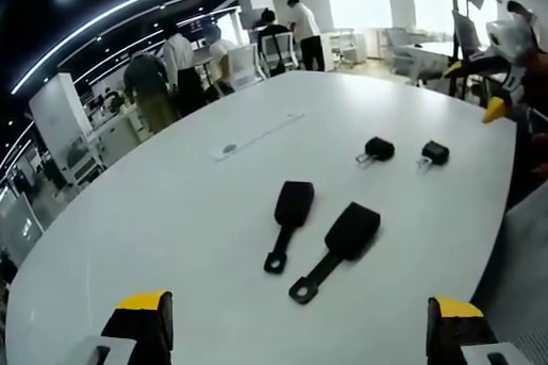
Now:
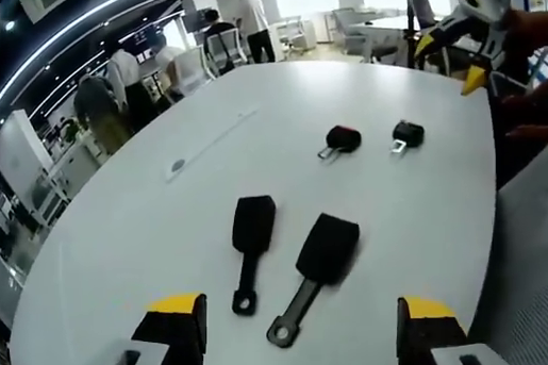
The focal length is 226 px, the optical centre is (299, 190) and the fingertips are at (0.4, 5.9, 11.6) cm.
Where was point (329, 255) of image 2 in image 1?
[355, 232]
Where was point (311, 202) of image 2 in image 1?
[344, 194]
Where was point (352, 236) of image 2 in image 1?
[374, 224]
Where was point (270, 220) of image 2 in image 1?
[308, 203]
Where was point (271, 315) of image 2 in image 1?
[296, 275]
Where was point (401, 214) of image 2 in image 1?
[419, 216]
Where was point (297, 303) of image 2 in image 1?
[319, 270]
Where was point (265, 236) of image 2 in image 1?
[302, 215]
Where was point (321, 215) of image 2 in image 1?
[352, 203]
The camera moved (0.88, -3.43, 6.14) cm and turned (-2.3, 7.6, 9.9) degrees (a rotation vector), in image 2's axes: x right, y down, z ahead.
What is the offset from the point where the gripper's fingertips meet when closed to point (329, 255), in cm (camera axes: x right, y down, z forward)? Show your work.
Match in image 1: (355, 232)
Lens distortion: small
Corrected for the turn = (355, 232) rotated by (2.3, -7.6, -9.9) degrees = (329, 214)
Disparity in y = 214 - 255 = -41 px
Pixels from centre = 214 - 190 = 24 px
Depth = (focal length * move down - pixels from centre * move ahead) / disparity = (226 * (-3.43) - 24 * 6.14) / (-41) = (-775.18 - 147.36) / (-41) = -922.54 / (-41) = 22.5 cm
Right of the camera: about 3.1 cm
Down from the camera: about 6.7 cm
Offset = (right, down, depth) - fingertips = (3.1, 6.7, 22.5) - (0.4, 5.9, 11.6) = (2.7, 0.8, 10.9) cm
Between the fingers? no
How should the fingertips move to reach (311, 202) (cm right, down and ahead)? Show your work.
Match in image 1: (344, 194)
Lens distortion: small
Corrected for the turn = (344, 194) rotated by (2.3, -7.6, -9.9) degrees = (313, 180)
Disparity in y = 180 - 202 = -22 px
Pixels from centre = 180 - 190 = -10 px
Depth = (focal length * move down - pixels from centre * move ahead) / disparity = (226 * (-3.43) - (-10) * 6.14) / (-22) = (-775.18 - (-61.4)) / (-22) = -713.78 / (-22) = 32.4 cm
Right of the camera = (x - centre x) * depth / focal length = (311 - 299) * 32.4 / 226 = 1.7 cm
Down from the camera = (y - centre y) * depth / focal length = (202 - 190) * 32.4 / 226 = 1.7 cm
Offset = (right, down, depth) - fingertips = (1.7, 1.7, 32.4) - (0.4, 5.9, 11.6) = (1.3, -4.2, 20.8) cm
Between the fingers? no
